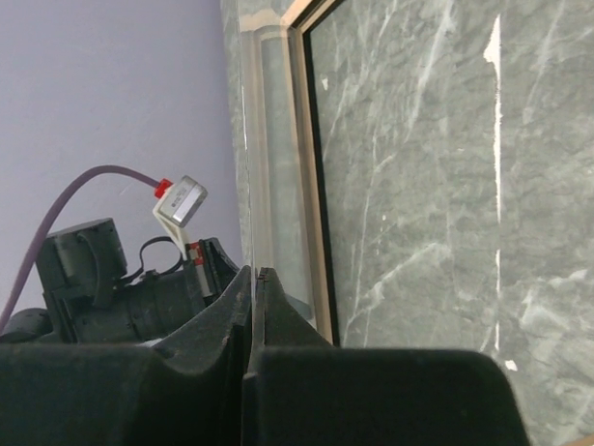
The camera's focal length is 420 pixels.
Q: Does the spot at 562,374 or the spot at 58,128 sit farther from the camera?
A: The spot at 58,128
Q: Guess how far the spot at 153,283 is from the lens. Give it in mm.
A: 376 mm
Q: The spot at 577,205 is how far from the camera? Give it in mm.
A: 184 mm
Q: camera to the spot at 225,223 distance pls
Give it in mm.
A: 705 mm
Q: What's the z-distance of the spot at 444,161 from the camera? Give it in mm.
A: 251 mm
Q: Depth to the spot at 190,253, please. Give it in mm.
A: 370 mm
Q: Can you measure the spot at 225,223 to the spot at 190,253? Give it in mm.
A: 337 mm
